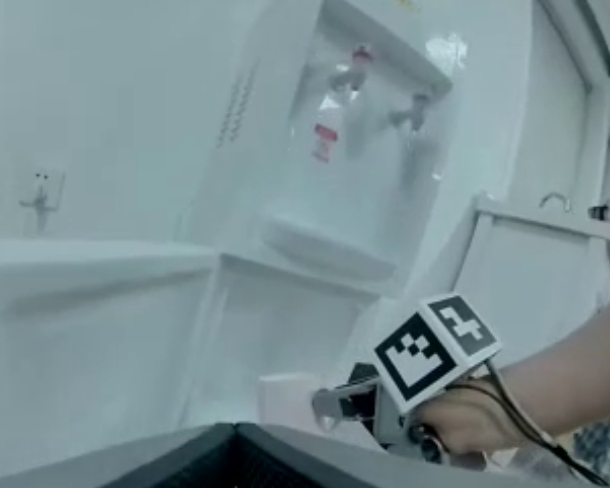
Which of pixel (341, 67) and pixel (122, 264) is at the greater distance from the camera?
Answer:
pixel (341, 67)
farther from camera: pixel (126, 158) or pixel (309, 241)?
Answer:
pixel (126, 158)
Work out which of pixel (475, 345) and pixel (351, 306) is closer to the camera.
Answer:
pixel (475, 345)
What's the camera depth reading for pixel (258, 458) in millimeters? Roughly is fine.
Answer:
82 mm
